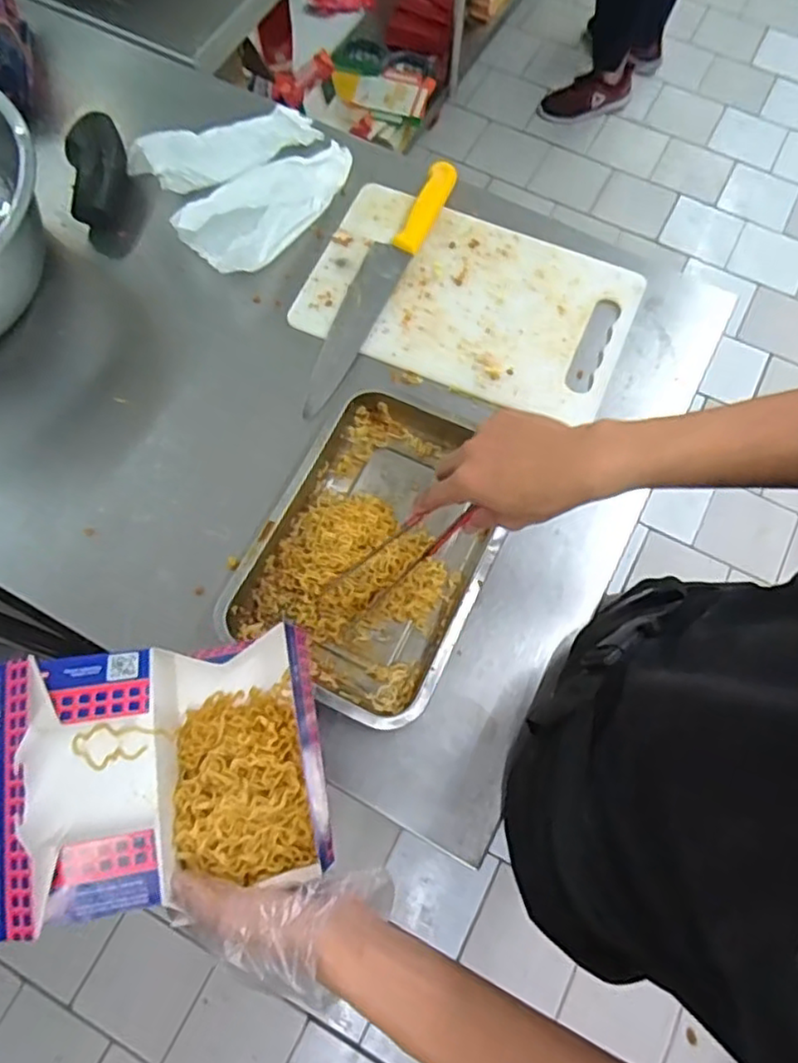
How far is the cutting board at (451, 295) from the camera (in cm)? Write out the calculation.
Edges: (320, 256), (619, 358)
Actual size ≈ 37.1 cm
Apparent size = √((619 − 320)² + (358 − 256)²) = 316 px
Focal length ≈ 660 px
Distance = focal length × actual size / apparent size = 660 × 37.1 / 316 = 77.5 cm
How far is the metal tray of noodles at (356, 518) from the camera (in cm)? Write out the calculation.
Edges: (462, 425), (324, 705)
Actual size ≈ 31.0 cm
Apparent size = √((462 − 324)² + (705 − 425)²) = 312 px
Distance = focal length × actual size / apparent size = 660 × 31.0 / 312 = 65.6 cm
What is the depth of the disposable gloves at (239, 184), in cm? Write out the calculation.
Edges: (182, 243), (307, 118)
Actual size ≈ 22.0 cm
Apparent size = √((307 − 182)² + (243 − 118)²) = 177 px
Distance = focal length × actual size / apparent size = 660 × 22.0 / 177 = 82.0 cm
